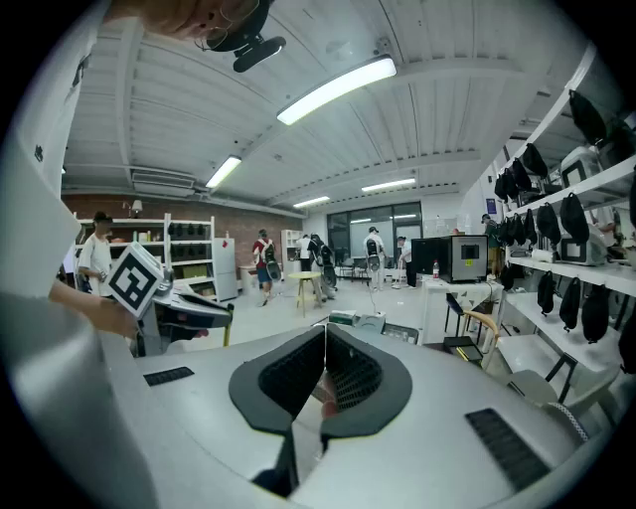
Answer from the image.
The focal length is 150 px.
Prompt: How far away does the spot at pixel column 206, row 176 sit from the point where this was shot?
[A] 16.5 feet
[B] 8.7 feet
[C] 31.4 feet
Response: B

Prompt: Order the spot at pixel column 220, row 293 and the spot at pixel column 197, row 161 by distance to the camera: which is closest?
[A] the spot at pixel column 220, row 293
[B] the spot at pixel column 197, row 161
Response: B

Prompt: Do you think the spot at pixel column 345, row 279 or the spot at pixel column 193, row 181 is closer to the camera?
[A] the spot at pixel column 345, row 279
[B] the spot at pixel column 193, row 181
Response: B

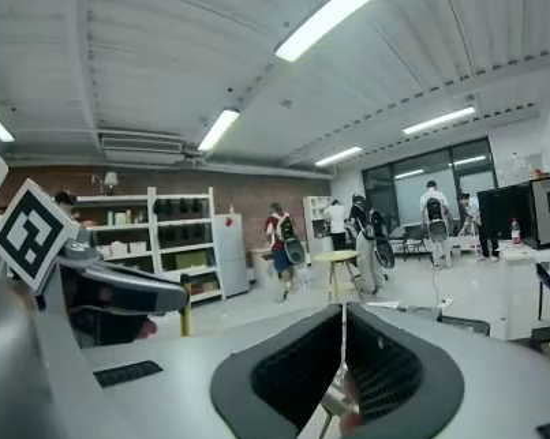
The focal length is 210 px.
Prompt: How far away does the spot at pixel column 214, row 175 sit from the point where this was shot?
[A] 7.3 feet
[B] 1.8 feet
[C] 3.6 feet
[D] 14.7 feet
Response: D

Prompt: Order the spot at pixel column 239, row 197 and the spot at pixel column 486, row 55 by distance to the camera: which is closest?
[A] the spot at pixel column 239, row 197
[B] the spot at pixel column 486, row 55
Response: B

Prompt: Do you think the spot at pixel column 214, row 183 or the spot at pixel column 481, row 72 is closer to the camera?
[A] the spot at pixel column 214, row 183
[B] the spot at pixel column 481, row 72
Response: B

